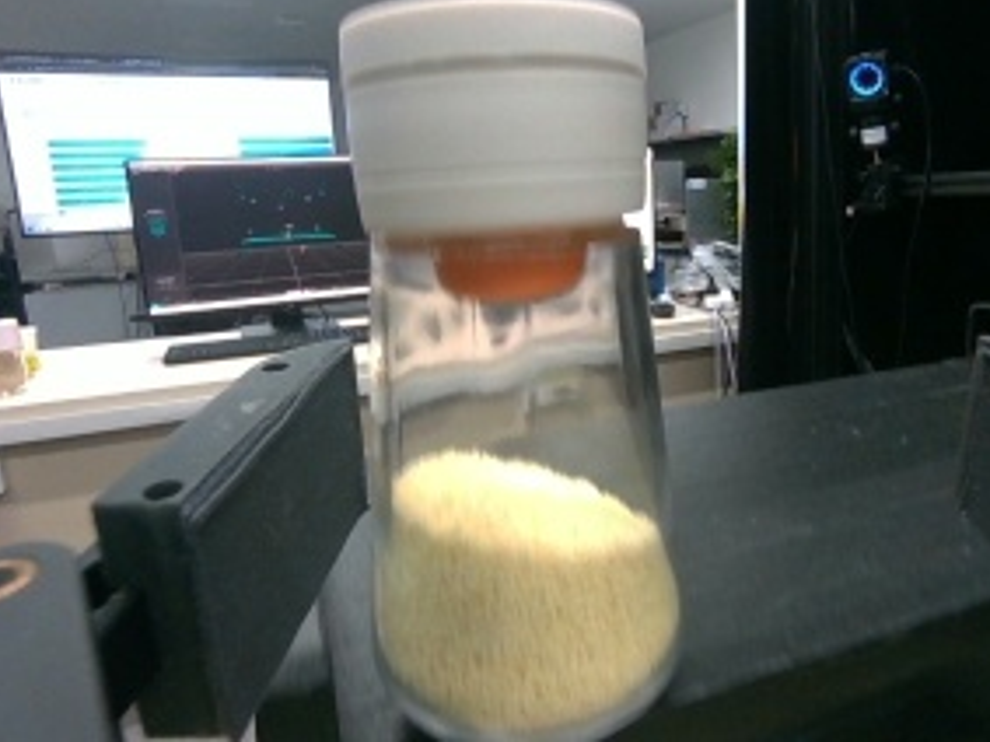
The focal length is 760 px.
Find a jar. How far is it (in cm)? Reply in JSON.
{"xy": [526, 589], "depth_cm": 13.2}
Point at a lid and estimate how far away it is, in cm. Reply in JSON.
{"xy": [495, 75], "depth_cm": 11.8}
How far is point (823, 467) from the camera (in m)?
0.273
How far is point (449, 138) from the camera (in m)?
0.120
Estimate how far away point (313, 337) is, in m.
1.529
